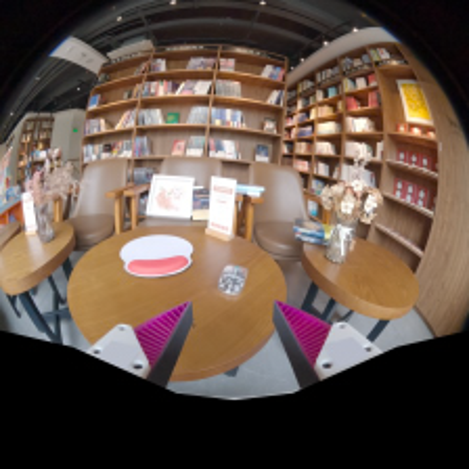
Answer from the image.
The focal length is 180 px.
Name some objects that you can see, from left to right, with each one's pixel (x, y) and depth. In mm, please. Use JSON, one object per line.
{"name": "brown leather chair", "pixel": [97, 214], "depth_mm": 1075}
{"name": "framed picture", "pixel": [168, 195], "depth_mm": 1141}
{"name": "book", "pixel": [172, 118], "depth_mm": 1862}
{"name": "book", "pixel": [179, 149], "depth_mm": 2095}
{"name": "book", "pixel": [195, 145], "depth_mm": 1914}
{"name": "brown leather chair", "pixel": [202, 168], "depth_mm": 1233}
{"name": "white sign stand", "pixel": [222, 199], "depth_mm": 637}
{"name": "clear glass ashtray", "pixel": [231, 281], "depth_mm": 422}
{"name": "book", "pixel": [262, 155], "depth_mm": 2151}
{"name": "book", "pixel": [269, 124], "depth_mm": 1957}
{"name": "brown leather chair", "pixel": [283, 195], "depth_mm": 1331}
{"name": "glass vase", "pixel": [342, 235], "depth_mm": 540}

